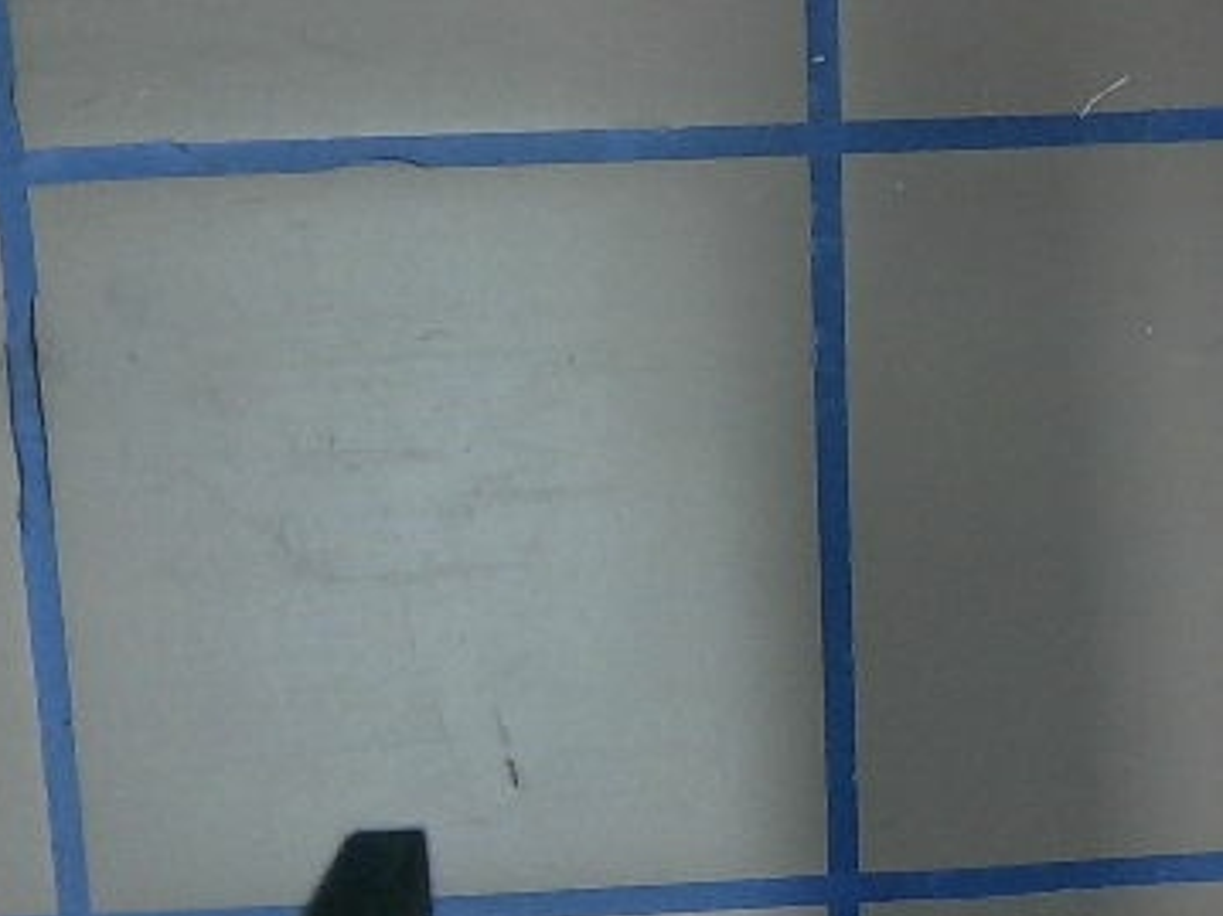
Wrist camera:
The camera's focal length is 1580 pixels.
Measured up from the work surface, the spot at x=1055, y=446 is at 0 cm.
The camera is 48 cm above the work surface.
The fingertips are 33 cm off the work surface.
